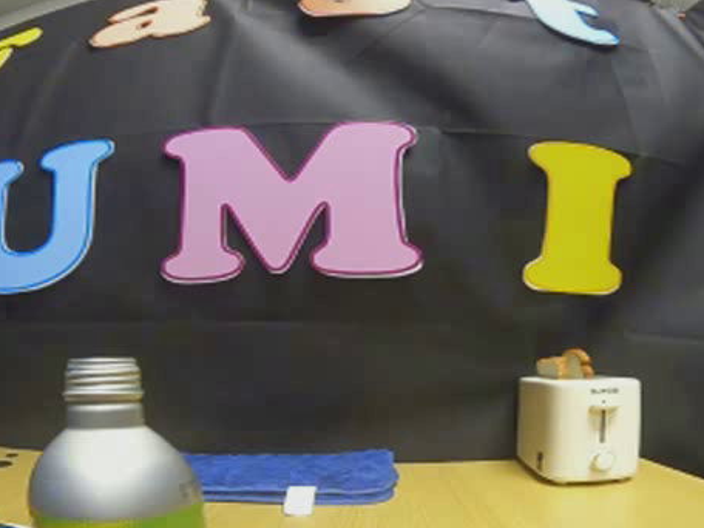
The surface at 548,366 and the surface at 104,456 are 58.5 cm apart.
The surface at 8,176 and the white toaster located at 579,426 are 89.2 cm apart.
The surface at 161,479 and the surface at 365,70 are 73.3 cm apart.
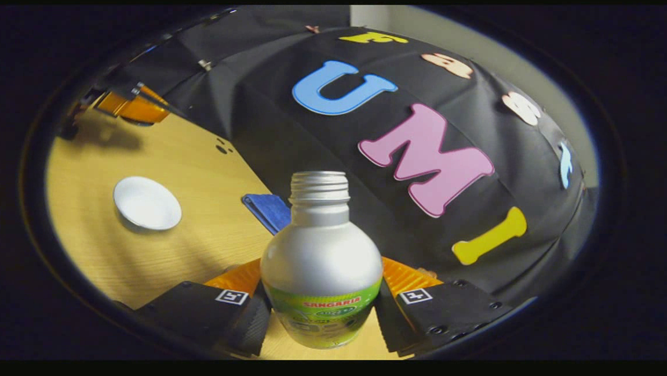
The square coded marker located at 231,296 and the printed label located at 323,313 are 4.0 cm apart.
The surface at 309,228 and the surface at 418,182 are 50.3 cm apart.
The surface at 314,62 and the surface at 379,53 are 24.3 cm apart.
